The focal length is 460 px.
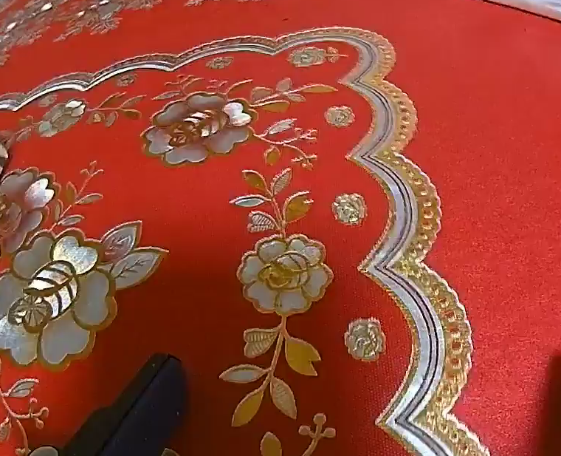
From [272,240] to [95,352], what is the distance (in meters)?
0.067

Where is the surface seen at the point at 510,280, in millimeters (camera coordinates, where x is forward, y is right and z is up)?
(119, 66, -15)

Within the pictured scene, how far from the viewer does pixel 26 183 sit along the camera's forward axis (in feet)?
0.610

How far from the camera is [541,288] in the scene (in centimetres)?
11.5

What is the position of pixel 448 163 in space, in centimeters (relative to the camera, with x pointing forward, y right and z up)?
(14.8, 5.7, 2.2)

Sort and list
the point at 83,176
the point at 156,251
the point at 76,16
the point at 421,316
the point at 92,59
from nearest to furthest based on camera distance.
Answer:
the point at 421,316 → the point at 156,251 → the point at 83,176 → the point at 92,59 → the point at 76,16

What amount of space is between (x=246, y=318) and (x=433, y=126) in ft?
0.319

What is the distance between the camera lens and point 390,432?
0.102 m

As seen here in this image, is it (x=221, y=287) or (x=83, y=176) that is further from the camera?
(x=83, y=176)

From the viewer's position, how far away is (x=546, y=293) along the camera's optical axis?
11.3 cm

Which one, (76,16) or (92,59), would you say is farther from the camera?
(76,16)

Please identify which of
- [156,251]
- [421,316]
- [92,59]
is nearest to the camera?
[421,316]

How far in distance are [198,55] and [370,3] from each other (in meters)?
0.096

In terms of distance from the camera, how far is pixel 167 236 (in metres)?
0.151

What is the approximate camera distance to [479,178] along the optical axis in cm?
14.2

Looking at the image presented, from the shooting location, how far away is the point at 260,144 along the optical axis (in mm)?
169

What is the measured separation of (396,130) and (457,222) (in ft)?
0.152

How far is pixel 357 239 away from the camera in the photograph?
137 millimetres

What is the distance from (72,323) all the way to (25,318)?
0.078 ft

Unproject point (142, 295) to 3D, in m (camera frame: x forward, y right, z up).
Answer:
(0.140, -0.045, -0.021)

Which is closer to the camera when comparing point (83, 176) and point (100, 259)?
point (100, 259)

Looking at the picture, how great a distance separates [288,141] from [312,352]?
8.1 centimetres

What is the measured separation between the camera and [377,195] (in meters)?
0.145
